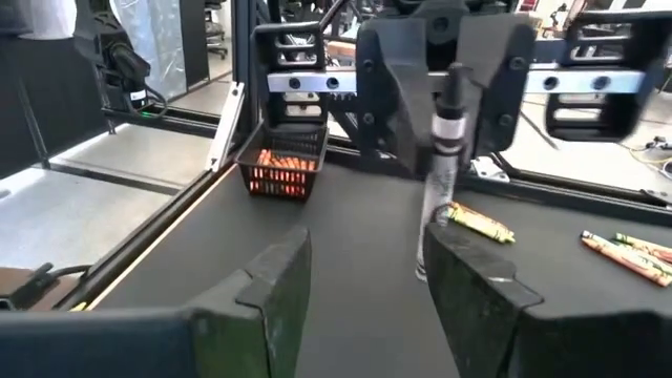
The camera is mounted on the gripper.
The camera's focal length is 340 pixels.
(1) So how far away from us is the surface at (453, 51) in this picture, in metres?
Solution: The depth is 0.160 m.
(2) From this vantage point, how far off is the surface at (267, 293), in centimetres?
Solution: It's roughly 6.5 cm from the lens.
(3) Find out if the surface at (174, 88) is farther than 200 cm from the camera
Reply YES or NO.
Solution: YES
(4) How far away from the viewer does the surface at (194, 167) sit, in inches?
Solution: Its depth is about 83.4 in.
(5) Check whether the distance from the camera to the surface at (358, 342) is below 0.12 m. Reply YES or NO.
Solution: NO
